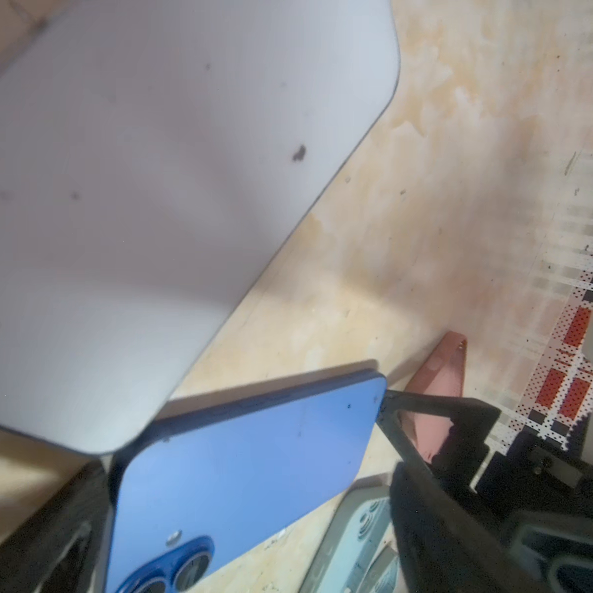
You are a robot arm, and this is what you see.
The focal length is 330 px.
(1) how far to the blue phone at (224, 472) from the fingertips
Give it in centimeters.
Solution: 2.9
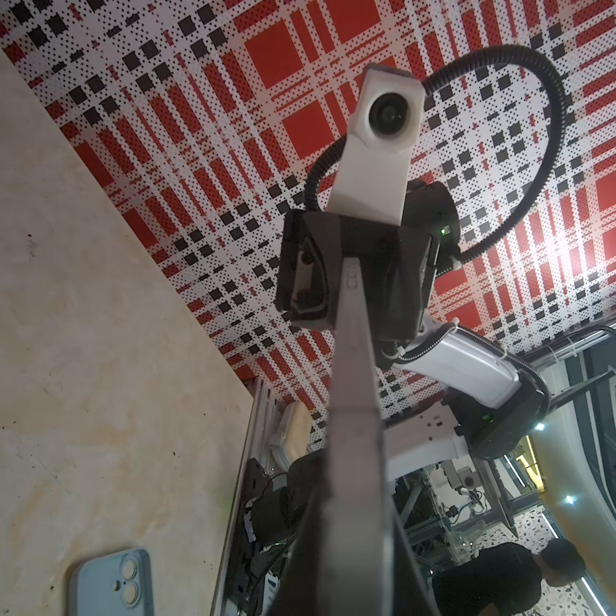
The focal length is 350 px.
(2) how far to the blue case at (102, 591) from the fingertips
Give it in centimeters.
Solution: 33.8
